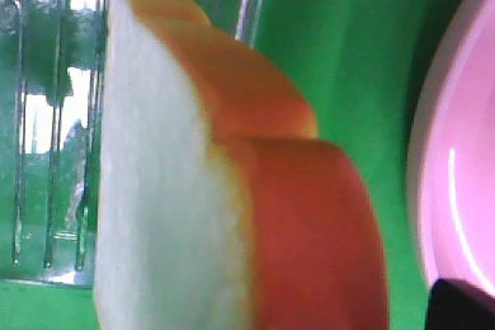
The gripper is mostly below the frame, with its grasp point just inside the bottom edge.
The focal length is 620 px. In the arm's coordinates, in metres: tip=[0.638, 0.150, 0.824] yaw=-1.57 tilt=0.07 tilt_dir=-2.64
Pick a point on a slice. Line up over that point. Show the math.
Slice: pixel (199, 303)
Where the gripper would land: (171, 327)
Gap right in the image: about 0.003 m
Gap up in the image: about 0.023 m
Image right, in the arm's axes = (cos(yaw), sin(yaw)) = (cos(-1.57), sin(-1.57)) = (0.001, -1.000)
Image up, in the arm's axes = (-sin(yaw), cos(yaw)) = (1.000, 0.001)
Move = gap right * image right + gap up * image up = 0.003 * (0.001, -1.000) + 0.023 * (1.000, 0.001) = (0.023, -0.003) m
New position = tip + move = (0.638, 0.150) + (0.023, -0.003) = (0.661, 0.147) m
Length of the move = sqrt(0.023^2 + (-0.003)^2) = 0.023 m
Lined up to begin with (within 0.02 m)? 0.023 >= 0.02, so no
